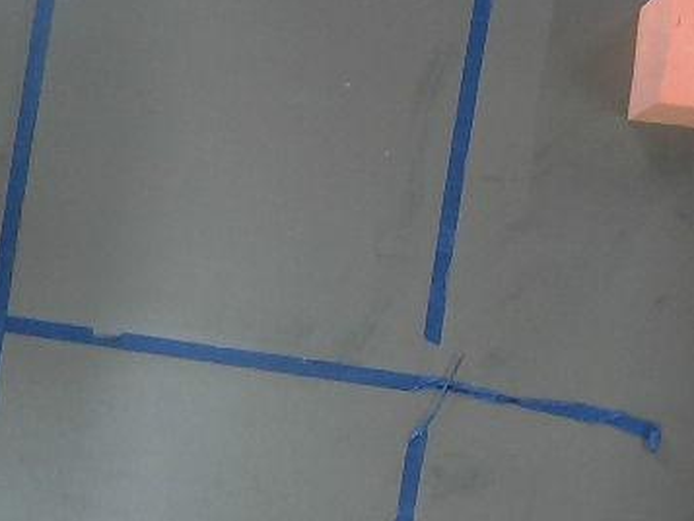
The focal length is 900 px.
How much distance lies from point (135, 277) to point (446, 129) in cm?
19.2

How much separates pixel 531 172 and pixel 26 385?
1.008 ft

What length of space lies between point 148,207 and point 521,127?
0.698ft

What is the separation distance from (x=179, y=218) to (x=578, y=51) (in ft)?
0.790

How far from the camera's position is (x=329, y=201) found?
0.506m

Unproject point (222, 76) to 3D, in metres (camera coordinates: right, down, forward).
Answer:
(-0.069, -0.102, 0.509)

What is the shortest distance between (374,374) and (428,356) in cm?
3.2

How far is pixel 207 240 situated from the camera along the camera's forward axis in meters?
0.510

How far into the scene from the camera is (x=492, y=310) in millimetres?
501

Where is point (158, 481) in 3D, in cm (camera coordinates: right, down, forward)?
(-10.6, 12.4, 51.2)

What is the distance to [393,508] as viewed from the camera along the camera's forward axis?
0.504 metres

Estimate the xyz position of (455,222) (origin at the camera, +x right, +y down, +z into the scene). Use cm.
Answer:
(6.1, -2.1, 50.2)

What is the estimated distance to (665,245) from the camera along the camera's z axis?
19.50 inches

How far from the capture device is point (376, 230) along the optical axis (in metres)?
0.504

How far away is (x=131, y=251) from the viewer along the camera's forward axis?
0.512 metres

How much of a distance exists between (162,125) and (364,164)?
0.115 metres

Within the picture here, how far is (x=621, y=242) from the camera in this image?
1.630ft

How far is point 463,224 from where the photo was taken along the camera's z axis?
502 mm
